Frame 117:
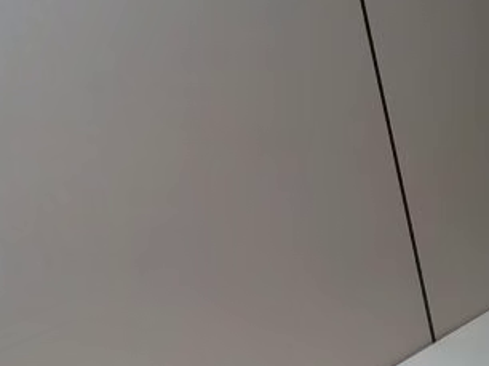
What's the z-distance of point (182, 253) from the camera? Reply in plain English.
It's roughly 48.9 centimetres from the lens.
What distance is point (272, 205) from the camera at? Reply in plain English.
That's 51.8 centimetres.
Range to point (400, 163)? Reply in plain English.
Its depth is about 57.0 centimetres.
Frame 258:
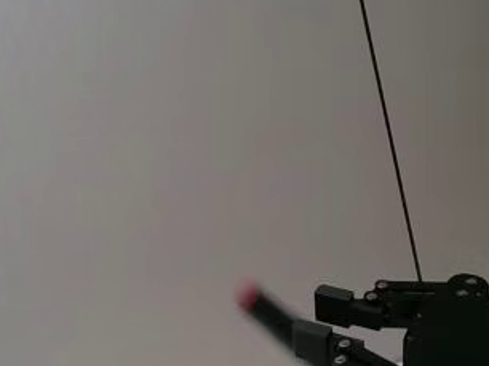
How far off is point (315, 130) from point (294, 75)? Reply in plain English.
Close to 4.8 centimetres.
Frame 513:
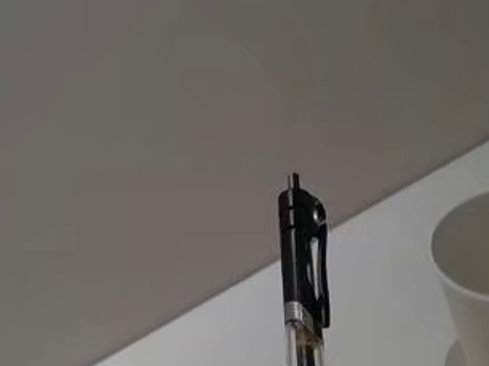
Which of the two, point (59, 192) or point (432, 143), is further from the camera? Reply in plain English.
Point (432, 143) sits farther back.
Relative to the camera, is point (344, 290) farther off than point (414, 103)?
no
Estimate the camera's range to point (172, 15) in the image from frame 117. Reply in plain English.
It's about 46.7 centimetres away.
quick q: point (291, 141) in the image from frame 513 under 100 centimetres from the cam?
yes
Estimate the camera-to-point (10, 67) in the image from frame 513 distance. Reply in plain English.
Its depth is about 39.2 centimetres.
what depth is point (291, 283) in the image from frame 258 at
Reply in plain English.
53.5 centimetres or so.
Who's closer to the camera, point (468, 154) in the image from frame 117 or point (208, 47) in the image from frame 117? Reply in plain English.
Going with point (208, 47) in the image from frame 117.
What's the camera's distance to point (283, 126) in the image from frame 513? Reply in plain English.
Close to 48.7 centimetres.
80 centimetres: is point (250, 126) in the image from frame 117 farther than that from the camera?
no
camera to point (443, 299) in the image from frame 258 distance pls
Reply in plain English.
Its depth is about 26.1 centimetres.
